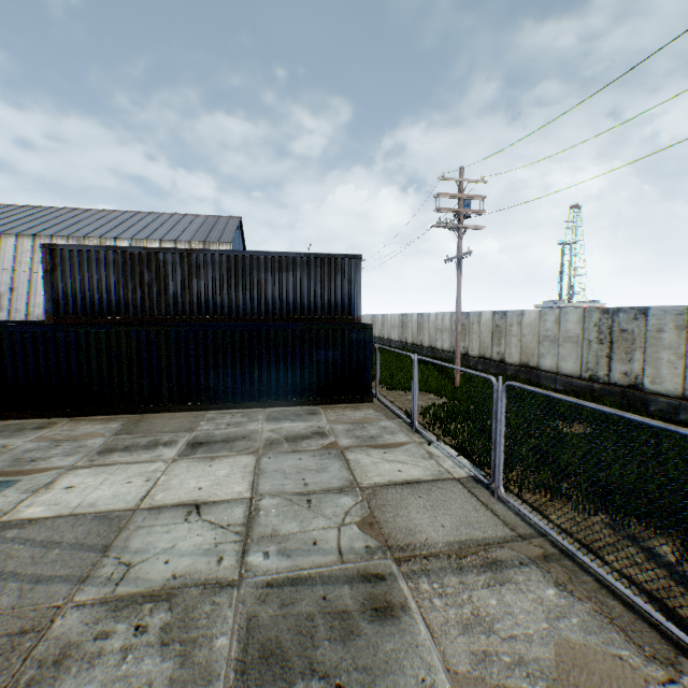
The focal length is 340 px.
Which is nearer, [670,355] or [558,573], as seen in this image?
[558,573]

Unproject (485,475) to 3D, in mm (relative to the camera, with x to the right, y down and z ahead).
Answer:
(2907, 2708, 7074)

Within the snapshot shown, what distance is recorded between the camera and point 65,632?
3.56m

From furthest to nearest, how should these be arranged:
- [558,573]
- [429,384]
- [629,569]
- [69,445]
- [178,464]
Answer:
[429,384], [69,445], [178,464], [629,569], [558,573]

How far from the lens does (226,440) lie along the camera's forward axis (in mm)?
9109

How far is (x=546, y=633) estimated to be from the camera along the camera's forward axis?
3.54m

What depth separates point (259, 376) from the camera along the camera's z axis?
40.1ft

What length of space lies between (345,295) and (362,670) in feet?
42.7

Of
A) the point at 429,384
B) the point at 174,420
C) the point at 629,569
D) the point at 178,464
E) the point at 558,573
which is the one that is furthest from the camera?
the point at 429,384

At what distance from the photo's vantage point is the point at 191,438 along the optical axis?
30.4 feet

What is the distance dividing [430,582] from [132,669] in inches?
126

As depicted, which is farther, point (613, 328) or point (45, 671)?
point (613, 328)

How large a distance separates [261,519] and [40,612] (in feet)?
8.78

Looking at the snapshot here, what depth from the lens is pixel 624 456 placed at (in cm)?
840

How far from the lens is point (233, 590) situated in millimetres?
4102

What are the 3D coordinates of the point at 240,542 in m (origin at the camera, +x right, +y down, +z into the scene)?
(-1.50, 2.87, 4.98)

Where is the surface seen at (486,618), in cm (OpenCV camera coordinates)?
(154, 297, 372)

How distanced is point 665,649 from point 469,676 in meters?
2.04

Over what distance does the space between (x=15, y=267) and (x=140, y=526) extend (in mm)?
41614

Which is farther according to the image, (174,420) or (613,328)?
(613,328)

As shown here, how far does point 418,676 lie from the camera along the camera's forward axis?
312 cm

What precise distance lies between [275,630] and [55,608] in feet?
8.30

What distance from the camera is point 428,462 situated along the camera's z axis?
7.70 metres
